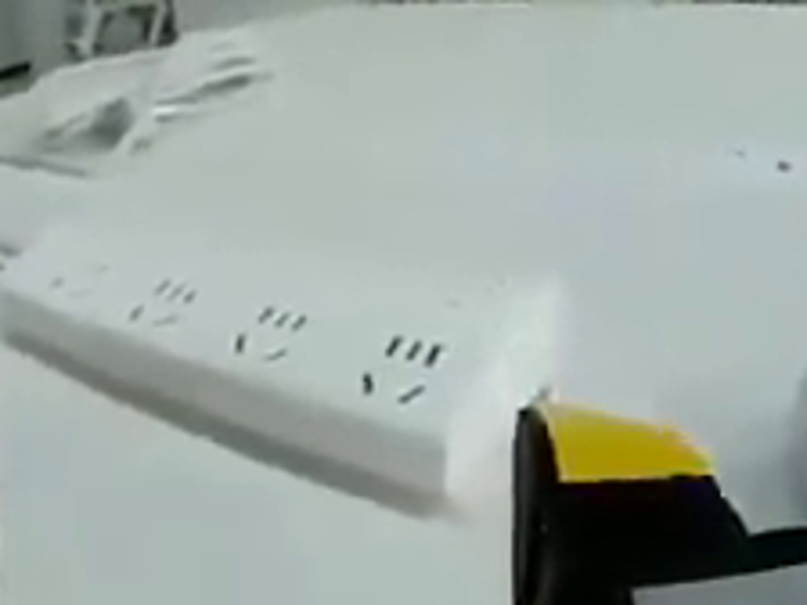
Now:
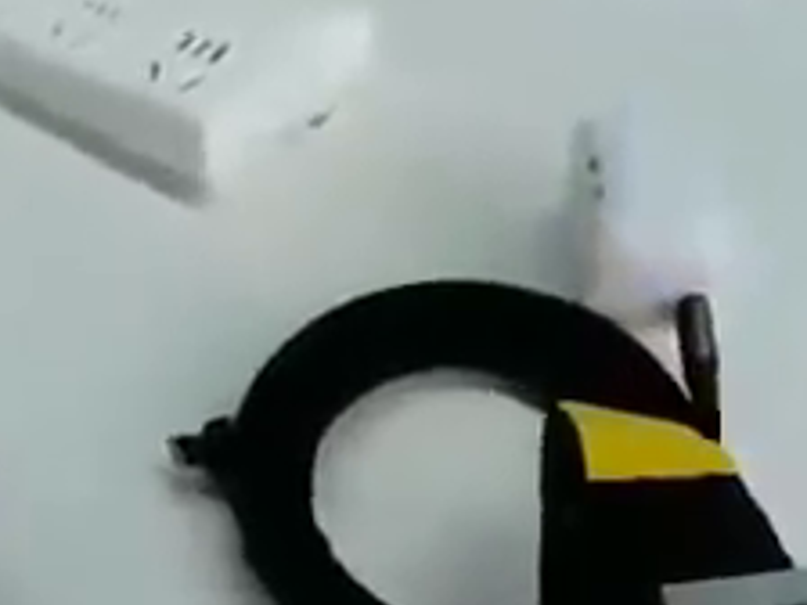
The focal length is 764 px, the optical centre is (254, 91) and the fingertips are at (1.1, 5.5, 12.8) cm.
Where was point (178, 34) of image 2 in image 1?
[384, 340]
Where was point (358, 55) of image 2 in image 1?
[552, 326]
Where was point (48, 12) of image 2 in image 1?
[226, 326]
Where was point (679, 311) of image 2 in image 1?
out of view
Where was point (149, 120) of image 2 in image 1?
[378, 440]
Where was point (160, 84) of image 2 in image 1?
[377, 398]
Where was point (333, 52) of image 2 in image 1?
[531, 329]
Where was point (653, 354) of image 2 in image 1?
out of view
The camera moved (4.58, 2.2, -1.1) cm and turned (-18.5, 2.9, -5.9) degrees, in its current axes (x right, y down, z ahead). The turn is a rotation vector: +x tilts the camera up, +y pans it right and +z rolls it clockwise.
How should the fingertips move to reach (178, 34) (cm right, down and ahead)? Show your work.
Match in image 1: (384, 340)
Lens distortion: small
Without the rotation = (384, 340) rotated by (18.5, -2.9, 5.9) degrees = (326, 94)
Parallax in x = 326 − 178 = 148 px
Pixels from centre = 326 − 254 = 72 px
Depth = (focal length × move right − pixels from centre × move ahead) / parallax = (764 × 4.58 − 72 × (-1.1)) / 148 = (3499.12 − (-79.2)) / 148 = 3578.32 / 148 = 24.2 cm
Right of the camera = (x − centre x) × depth / focal length = (178 − 254) × 24.2 / 764 = -2.4 cm
Down from the camera = (y − centre y) × depth / focal length = (34 − 91) × 24.2 / 764 = -1.8 cm
Offset = (right, down, depth) − fingertips = (-2.4, -1.8, 24.2) − (1.1, 5.5, 12.8) = (-3.5, -7.3, 11.4) cm
Between the fingers? no
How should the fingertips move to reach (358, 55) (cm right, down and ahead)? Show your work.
Match in image 1: (552, 326)
Lens distortion: too large to triangulate
Depth by eye ≈ 25.9 cm
Right of the camera = (x − centre x) × depth / focal length = (358 − 254) × 25.9 / 764 = 3.5 cm
Down from the camera = (y − centre y) × depth / focal length = (55 − 91) × 25.9 / 764 = -1.2 cm
Offset = (right, down, depth) − fingertips = (3.5, -1.2, 25.9) − (1.1, 5.5, 12.8) = (2.4, -6.7, 13.1) cm
Between the fingers? no
